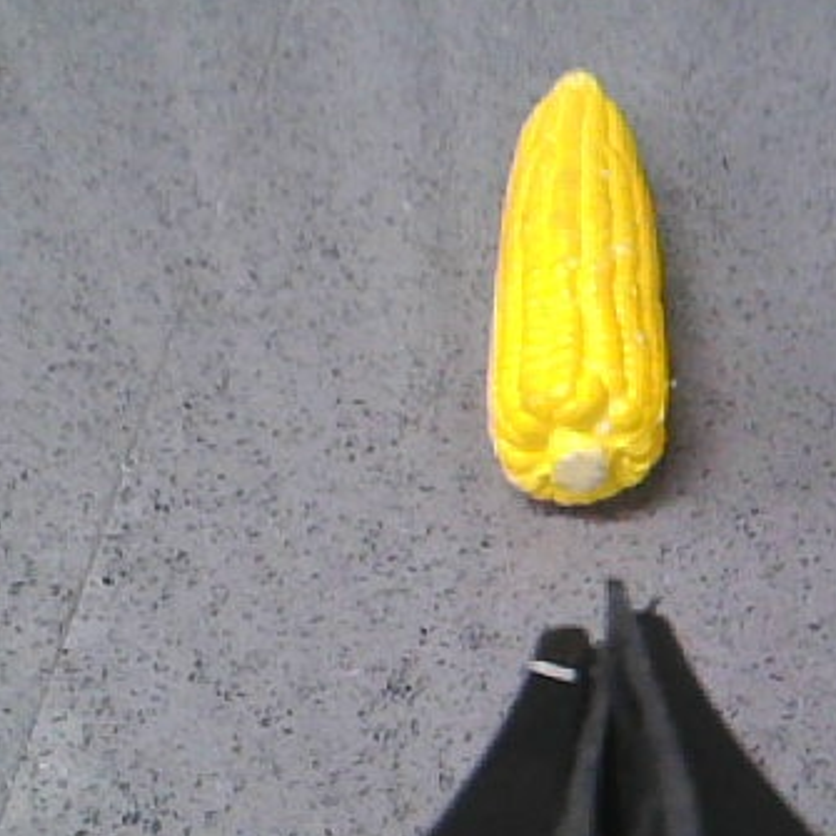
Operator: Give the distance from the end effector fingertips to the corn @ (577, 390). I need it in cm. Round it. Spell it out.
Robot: nineteen centimetres
